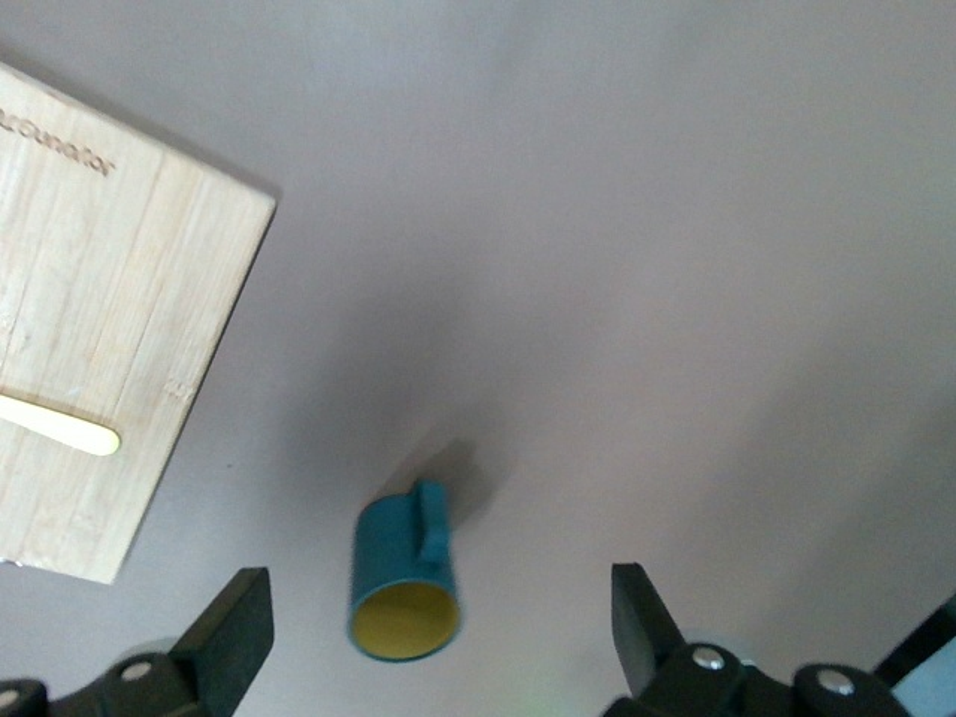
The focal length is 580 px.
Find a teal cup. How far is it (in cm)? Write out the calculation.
Location: (390, 553)
Edges: (404, 495), (404, 660)
Span in the image = 660 - 495 = 165 px
Physical span ~ 11.7 cm
Distance = focal length * physical span / span in the image = 580 * 11.7 / 165 = 41.1 cm
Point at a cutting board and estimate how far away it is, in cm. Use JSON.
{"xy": [130, 239], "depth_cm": 33.4}
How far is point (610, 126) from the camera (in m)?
0.374
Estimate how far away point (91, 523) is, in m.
0.414
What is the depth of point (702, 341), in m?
0.451
